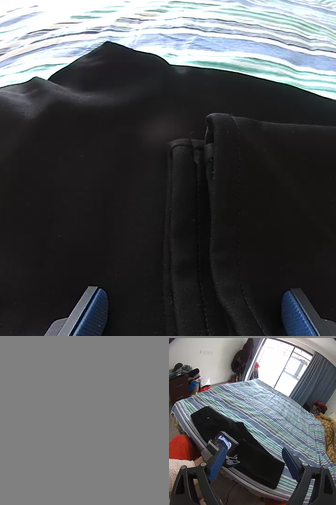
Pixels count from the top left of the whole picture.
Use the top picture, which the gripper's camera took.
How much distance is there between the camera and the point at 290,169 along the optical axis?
5.28 inches

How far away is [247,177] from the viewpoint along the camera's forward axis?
12.7 centimetres

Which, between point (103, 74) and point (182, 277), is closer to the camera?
point (182, 277)

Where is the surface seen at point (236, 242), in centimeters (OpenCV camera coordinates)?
(2.9, 3.1, 11.5)

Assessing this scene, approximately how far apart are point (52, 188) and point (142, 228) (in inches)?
2.15

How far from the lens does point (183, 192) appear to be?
138 mm

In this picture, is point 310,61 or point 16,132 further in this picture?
point 310,61

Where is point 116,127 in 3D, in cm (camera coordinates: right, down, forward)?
(-3.0, -2.5, 16.6)

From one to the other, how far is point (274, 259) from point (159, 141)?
89 millimetres

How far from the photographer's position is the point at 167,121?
0.17m

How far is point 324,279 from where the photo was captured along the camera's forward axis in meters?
0.12

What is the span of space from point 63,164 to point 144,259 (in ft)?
0.23

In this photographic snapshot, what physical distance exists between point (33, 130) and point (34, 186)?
0.121 feet

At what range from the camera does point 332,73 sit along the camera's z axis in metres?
0.34

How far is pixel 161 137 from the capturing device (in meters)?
0.16

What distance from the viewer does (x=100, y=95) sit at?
0.18m

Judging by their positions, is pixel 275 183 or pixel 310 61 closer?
pixel 275 183

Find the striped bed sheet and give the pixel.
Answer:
(242,18)
